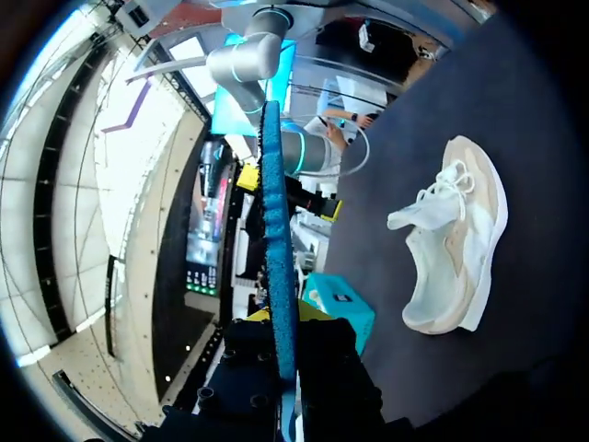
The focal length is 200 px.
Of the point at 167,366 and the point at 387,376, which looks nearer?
the point at 387,376

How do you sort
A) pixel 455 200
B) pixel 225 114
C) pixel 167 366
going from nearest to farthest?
pixel 455 200, pixel 225 114, pixel 167 366

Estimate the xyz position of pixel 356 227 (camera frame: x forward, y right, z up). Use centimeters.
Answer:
(71.7, 24.4, -0.9)

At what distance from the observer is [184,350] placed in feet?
17.67

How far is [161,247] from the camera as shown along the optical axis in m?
4.99

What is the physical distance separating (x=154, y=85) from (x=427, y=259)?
5.52m

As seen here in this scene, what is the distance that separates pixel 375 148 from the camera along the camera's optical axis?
0.61 m

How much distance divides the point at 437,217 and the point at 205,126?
7087 mm

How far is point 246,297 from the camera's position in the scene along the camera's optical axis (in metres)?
6.39

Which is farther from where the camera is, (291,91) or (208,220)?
(208,220)

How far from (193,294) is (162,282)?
1.34 m

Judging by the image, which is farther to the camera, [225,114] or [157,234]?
[157,234]

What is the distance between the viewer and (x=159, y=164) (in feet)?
14.60

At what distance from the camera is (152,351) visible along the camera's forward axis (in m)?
4.01

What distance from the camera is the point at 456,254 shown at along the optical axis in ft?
0.49

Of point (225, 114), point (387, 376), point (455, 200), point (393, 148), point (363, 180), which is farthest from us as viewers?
point (225, 114)

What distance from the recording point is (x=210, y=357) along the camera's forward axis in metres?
5.20

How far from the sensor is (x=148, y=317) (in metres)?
4.16

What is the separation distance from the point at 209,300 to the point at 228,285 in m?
0.93

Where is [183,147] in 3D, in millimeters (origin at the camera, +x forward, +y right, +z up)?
(4989, -3362, 2395)

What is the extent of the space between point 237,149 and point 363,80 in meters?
5.60

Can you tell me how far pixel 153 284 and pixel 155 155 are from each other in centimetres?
371.6

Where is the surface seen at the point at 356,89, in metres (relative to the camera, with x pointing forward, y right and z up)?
(1.539, 0.644, 1.367)
